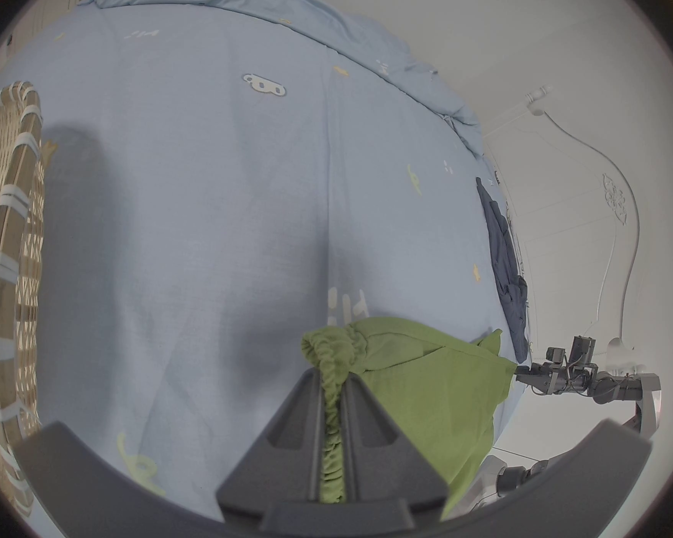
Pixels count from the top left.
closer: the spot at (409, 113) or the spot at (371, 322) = The spot at (371, 322).
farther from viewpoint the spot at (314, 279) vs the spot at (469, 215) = The spot at (469, 215).
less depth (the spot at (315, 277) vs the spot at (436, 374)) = The spot at (315, 277).
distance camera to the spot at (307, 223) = 155mm.
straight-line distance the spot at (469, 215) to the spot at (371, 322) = 396mm.
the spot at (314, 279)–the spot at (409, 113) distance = 442mm.
